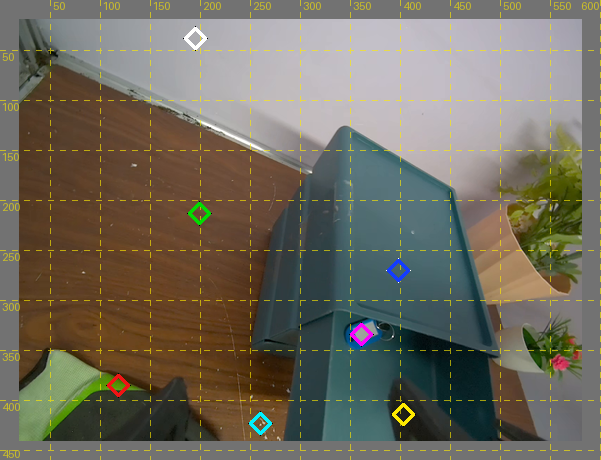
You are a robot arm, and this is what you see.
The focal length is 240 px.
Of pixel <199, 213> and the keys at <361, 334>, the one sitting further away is pixel <199, 213>.
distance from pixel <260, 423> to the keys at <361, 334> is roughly 191 mm
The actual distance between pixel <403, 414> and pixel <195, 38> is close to 512 mm.
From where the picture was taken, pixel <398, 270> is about 218 mm away.
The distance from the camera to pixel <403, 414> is 79 mm.
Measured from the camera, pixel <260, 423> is 297 mm away.
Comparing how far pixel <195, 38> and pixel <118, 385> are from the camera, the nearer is pixel <118, 385>.
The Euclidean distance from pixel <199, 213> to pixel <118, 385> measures 242 mm.
